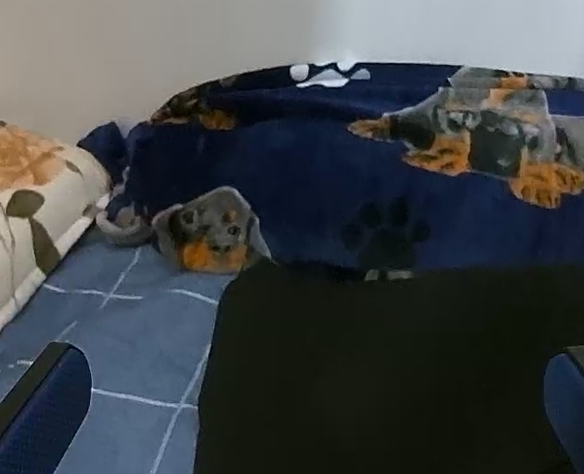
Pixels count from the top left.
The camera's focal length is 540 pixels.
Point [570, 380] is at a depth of 9.4 cm.
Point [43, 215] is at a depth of 50.6 cm.
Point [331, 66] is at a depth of 57.8 cm.
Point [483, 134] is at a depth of 48.2 cm.
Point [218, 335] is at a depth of 41.2 cm.
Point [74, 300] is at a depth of 47.7 cm.
